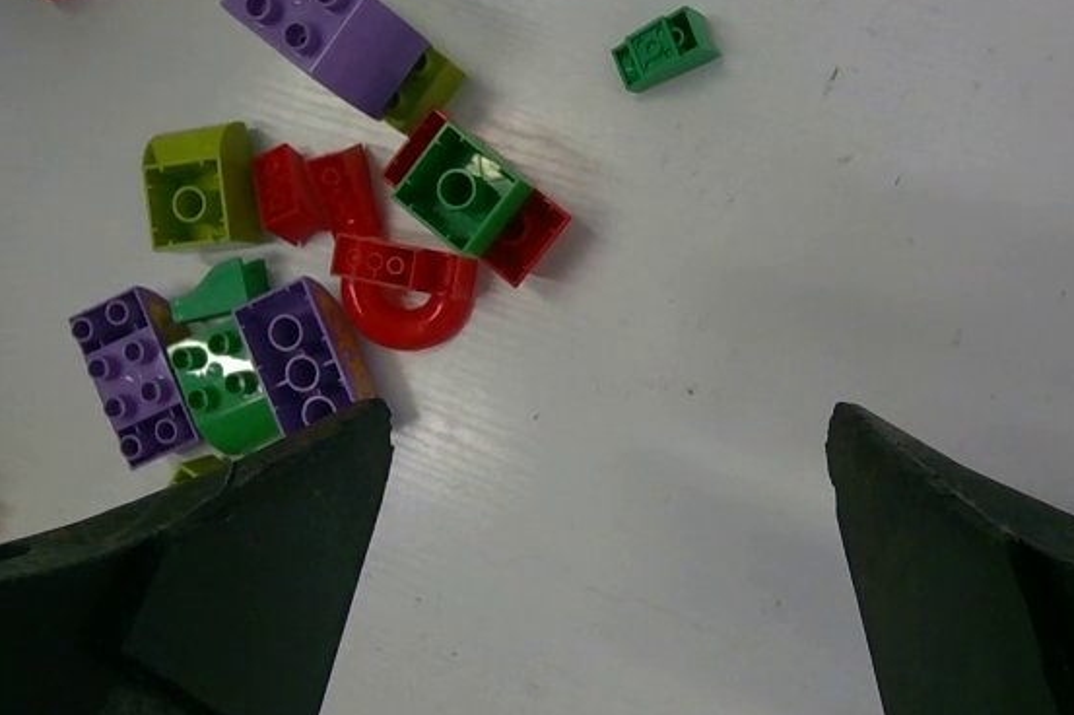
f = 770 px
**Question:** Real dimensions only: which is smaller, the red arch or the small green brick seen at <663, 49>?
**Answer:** The small green brick.

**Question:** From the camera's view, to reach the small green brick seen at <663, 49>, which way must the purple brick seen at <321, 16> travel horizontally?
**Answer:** Right.

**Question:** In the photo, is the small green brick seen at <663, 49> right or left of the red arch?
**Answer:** Right.

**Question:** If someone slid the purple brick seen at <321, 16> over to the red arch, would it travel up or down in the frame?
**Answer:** Down.

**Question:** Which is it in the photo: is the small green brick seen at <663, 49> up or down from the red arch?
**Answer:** Up.

